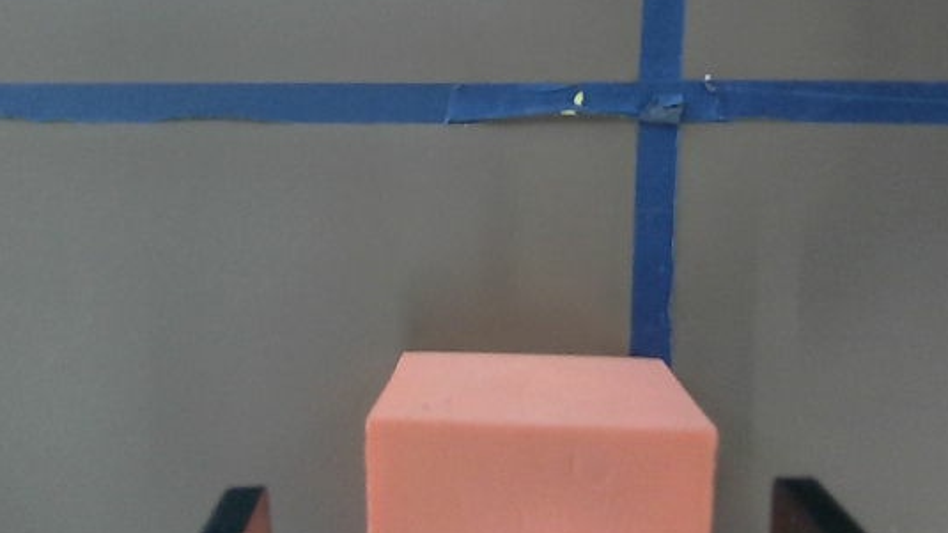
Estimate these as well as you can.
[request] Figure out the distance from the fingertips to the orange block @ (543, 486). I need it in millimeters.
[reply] 24
